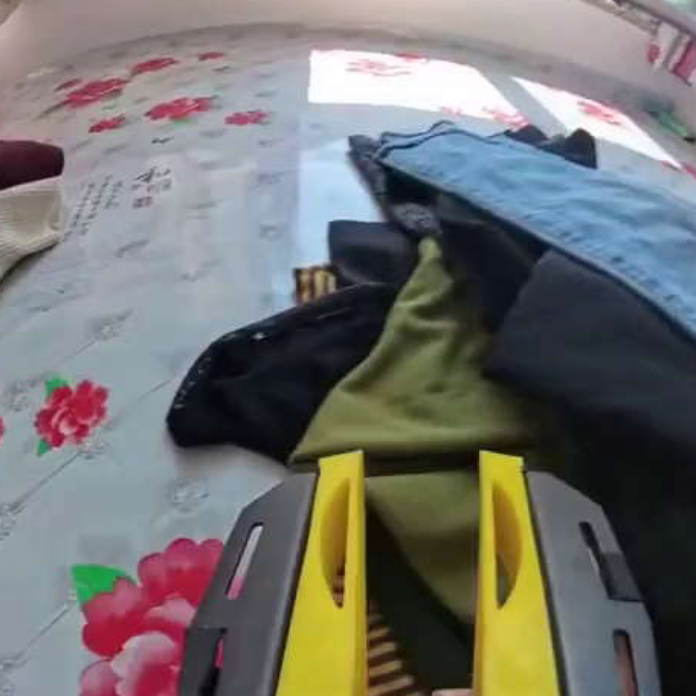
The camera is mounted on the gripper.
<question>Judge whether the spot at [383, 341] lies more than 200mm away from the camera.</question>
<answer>yes</answer>
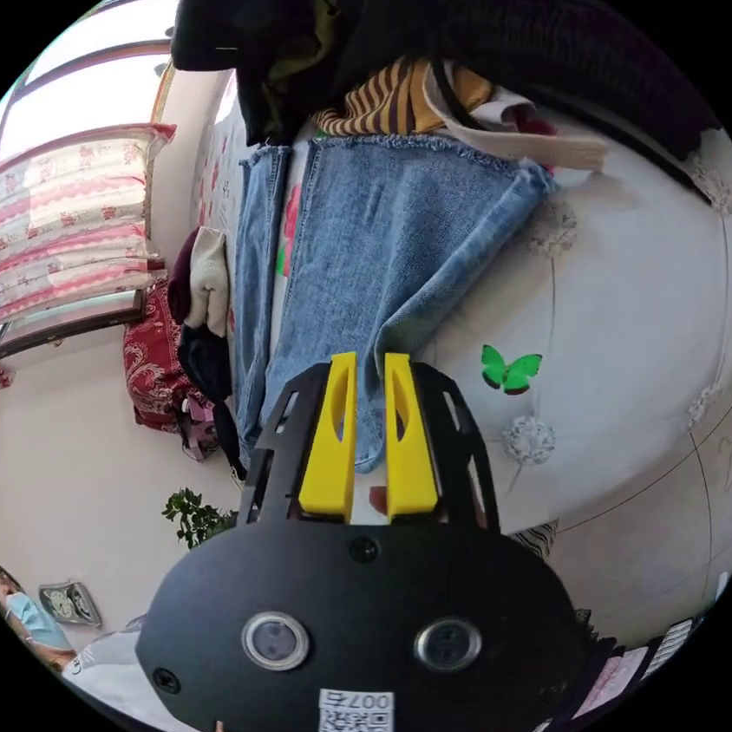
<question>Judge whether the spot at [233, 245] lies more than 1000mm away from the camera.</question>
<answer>no</answer>
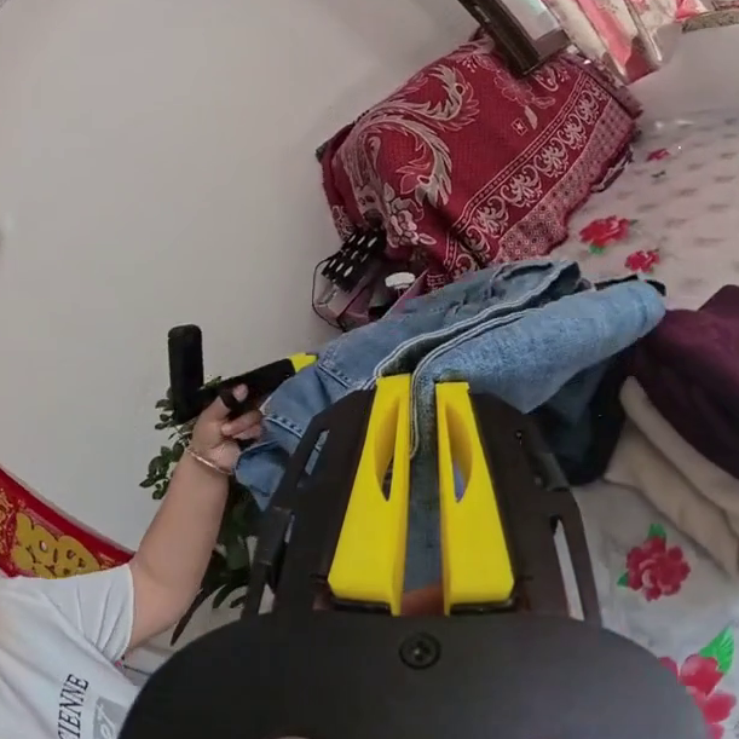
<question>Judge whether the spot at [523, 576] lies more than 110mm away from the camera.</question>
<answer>no</answer>
